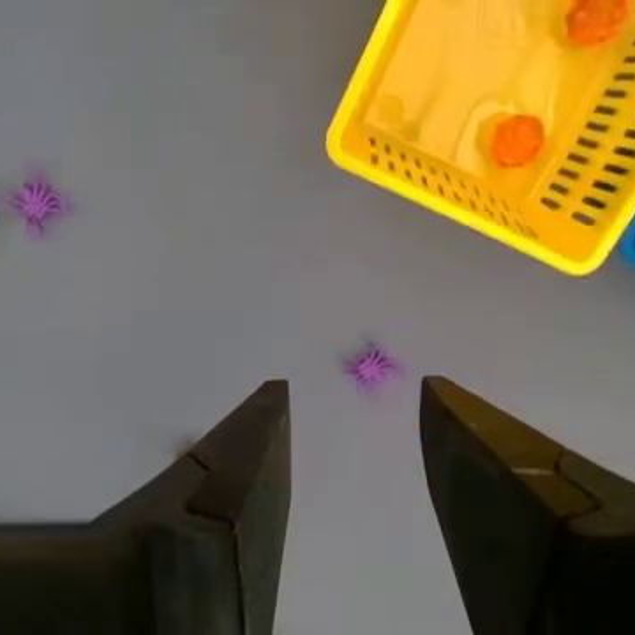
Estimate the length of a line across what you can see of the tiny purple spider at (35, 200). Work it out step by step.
True size ~ 1.9 cm
Opposite edges: (22, 183), (50, 218)
Size in the image = sqrt((50 - 22)**2 + (218 - 183)**2) = 45 px
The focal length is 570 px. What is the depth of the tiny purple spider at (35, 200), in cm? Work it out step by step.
Distance = focal length * true size / size in the image = 570 * 1.9 / 45 = 24.1 cm
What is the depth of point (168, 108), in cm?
24.7
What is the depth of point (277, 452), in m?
0.083
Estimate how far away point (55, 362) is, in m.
0.287
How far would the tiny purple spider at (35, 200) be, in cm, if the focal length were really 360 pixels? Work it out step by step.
Distance = focal length * true size / size in the image = 360 * 1.9 / 45 = 15.2 cm
